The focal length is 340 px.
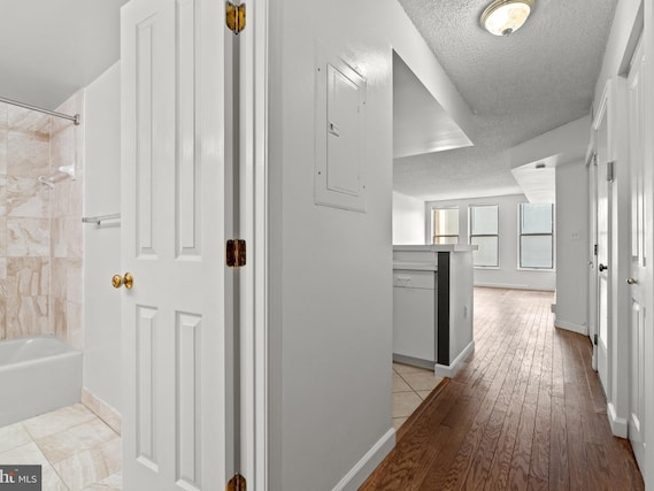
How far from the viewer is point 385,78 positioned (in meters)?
1.86

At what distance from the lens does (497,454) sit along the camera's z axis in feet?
5.80

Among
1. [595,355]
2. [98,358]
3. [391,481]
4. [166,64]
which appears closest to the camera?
[166,64]

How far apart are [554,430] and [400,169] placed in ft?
16.3

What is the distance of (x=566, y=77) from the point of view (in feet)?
9.47

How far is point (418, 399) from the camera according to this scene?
2.46 m

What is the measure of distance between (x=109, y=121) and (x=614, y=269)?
3.30m

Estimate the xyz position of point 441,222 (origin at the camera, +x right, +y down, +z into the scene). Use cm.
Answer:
(346, -70, 1027)

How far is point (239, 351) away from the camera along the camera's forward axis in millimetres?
1172

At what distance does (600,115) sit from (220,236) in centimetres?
288

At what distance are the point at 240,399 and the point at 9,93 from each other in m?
3.13

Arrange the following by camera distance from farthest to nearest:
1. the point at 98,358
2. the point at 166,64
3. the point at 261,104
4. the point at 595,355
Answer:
the point at 595,355 > the point at 98,358 > the point at 166,64 > the point at 261,104

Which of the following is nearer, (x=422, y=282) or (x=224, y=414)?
(x=224, y=414)

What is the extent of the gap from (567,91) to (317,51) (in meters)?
2.97

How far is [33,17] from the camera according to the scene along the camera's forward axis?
1.80 meters

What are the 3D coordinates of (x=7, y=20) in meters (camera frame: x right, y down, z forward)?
(-1.68, -1.19, 1.81)

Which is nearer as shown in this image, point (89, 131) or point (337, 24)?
point (337, 24)

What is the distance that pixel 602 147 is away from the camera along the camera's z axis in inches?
100

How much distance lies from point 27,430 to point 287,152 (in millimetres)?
2441

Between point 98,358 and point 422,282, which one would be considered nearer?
point 98,358

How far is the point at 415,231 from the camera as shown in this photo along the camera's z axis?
1005 cm

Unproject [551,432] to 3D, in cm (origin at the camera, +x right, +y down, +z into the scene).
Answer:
(129, 108, 196)

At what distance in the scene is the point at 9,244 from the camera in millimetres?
2846
